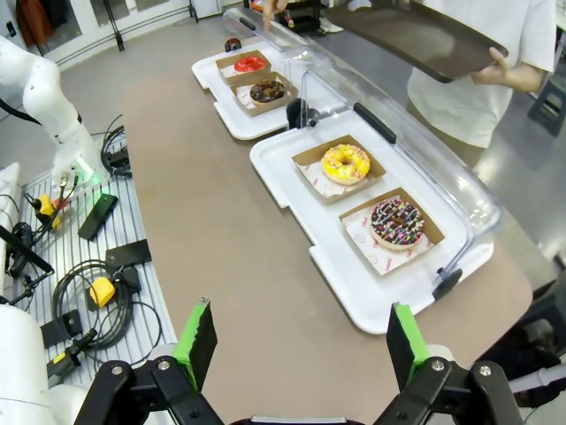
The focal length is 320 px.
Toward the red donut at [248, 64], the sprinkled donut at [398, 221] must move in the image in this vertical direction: up.
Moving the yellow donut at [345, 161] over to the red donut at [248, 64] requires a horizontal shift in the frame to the left.
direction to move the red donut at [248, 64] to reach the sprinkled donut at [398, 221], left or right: right
